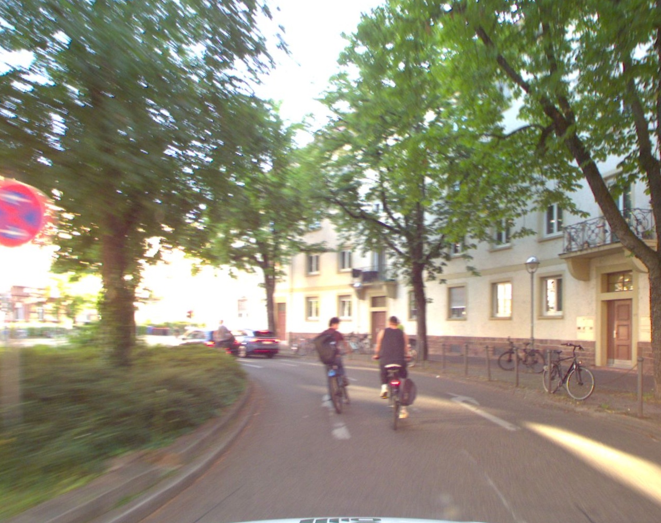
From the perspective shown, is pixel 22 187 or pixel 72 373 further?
pixel 72 373

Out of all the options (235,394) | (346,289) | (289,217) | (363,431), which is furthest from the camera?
(346,289)

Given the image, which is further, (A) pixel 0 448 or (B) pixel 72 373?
(B) pixel 72 373

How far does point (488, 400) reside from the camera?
10.5 meters

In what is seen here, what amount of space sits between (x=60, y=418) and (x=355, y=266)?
27152 mm

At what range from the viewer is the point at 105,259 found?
10614 mm

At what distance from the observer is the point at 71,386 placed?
5.58 m

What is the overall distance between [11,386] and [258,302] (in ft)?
108

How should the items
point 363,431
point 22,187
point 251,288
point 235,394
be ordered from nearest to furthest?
point 22,187 < point 363,431 < point 235,394 < point 251,288

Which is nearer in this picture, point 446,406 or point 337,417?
point 337,417

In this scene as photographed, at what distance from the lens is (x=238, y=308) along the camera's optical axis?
1529 inches

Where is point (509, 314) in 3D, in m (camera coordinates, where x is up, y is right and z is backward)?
(-2.28, 7.78, -21.82)

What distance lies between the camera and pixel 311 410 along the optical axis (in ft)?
30.2

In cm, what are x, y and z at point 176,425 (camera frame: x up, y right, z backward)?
(-203, -194, -619)

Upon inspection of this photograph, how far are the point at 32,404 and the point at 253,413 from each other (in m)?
4.55

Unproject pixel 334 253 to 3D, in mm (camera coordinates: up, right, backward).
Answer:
(393, 269, -33310)

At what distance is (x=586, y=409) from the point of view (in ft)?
29.5

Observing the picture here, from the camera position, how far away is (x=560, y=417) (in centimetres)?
842

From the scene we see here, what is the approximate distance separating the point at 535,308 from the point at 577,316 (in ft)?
6.29

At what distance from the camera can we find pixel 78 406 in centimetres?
544

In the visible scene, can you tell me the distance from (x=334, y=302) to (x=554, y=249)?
633 inches

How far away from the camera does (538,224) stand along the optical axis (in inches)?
803

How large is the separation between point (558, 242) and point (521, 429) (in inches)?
536
